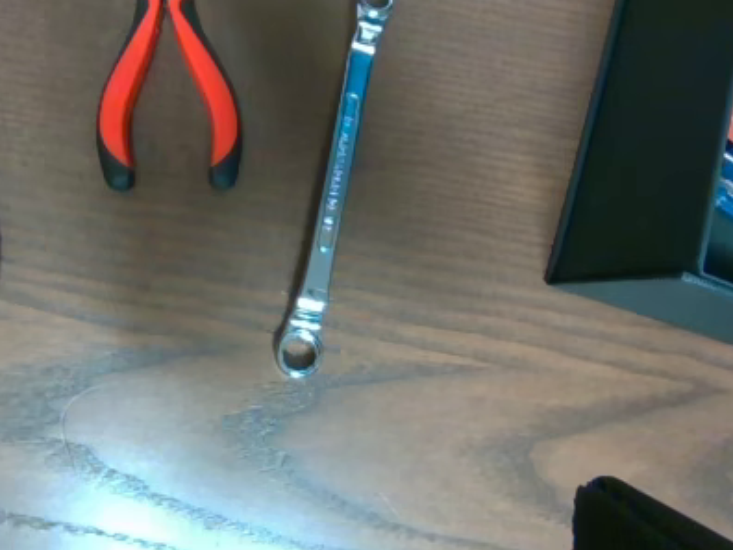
**Question:** Does the spot at pixel (x=689, y=523) fall at a range of less than 7 inches from the camera?
**Answer:** yep

**Question:** Which of the spot at pixel (x=34, y=293) and the spot at pixel (x=519, y=539) is at the greater distance from the camera?
**Answer:** the spot at pixel (x=519, y=539)

**Question:** Please verify whether the lens is less than 6 inches from the spot at pixel (x=293, y=502).
**Answer:** nope

**Question:** What is the distance between the camera and the spot at pixel (x=224, y=176)? I need it in inches.
**Answer:** 9 inches

**Question:** What's the distance from my viewpoint to the spot at pixel (x=154, y=406)? I need it in inches.
**Answer:** 9 inches

